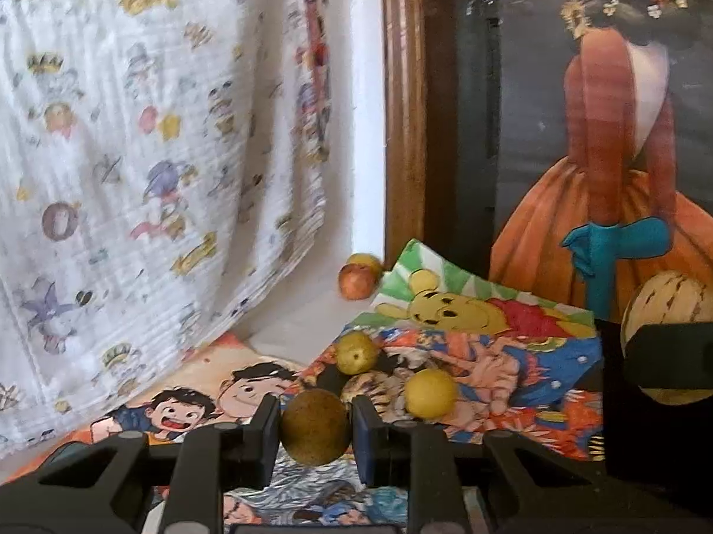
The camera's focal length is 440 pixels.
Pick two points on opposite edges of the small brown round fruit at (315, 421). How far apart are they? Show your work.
Real size ≈ 2.7 cm
Edges: (315, 389), (315, 466)
Size in pixels = 466 - 389 = 77 px
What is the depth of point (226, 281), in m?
0.554
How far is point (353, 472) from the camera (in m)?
0.389
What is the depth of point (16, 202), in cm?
29.7
